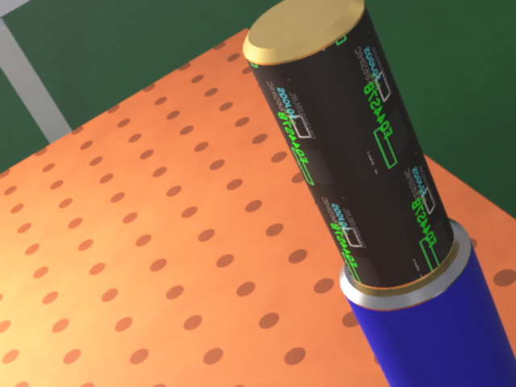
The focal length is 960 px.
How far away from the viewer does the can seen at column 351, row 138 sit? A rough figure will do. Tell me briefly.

39 centimeters or so.

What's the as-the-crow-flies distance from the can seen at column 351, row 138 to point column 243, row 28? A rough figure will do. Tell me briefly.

Just about 287 centimeters.

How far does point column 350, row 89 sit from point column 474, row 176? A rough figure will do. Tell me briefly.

Just about 176 centimeters.

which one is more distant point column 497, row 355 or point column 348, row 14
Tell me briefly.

I'd go with point column 497, row 355.

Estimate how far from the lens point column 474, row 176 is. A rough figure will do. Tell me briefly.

Close to 208 centimeters.

